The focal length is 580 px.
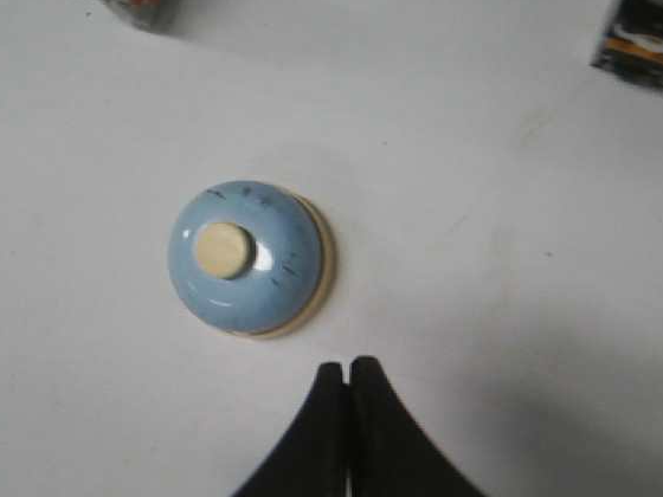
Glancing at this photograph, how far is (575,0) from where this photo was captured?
241 mm

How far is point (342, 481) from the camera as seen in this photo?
0.270 ft

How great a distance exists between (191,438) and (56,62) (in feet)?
0.60

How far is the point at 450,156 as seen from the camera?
0.24 m

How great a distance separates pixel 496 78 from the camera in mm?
241

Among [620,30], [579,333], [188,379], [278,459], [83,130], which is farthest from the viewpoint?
[83,130]

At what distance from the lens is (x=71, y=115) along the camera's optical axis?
0.892ft

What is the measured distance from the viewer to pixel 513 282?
228 mm

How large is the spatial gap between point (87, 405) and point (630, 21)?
0.25 metres

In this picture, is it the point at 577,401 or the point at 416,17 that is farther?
the point at 416,17

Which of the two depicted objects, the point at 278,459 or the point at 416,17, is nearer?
the point at 278,459

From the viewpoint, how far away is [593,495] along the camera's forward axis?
213mm

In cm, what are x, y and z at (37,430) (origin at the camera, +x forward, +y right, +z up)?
(25.1, -12.4, -7.7)

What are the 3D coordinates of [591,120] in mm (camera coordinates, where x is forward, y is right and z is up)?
(233, 104, 51)

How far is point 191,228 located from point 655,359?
17.9 centimetres

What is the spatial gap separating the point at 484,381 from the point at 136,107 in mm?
192

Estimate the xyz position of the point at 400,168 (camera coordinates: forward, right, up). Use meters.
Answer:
(0.242, 0.029, 0.033)

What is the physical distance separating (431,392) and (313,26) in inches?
6.45

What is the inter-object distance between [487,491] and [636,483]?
53 mm

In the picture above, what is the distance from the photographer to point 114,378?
0.818 ft

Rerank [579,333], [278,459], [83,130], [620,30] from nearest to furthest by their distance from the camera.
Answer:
[278,459] < [620,30] < [579,333] < [83,130]

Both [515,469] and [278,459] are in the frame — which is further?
[515,469]

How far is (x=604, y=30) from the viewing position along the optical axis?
23.5 centimetres
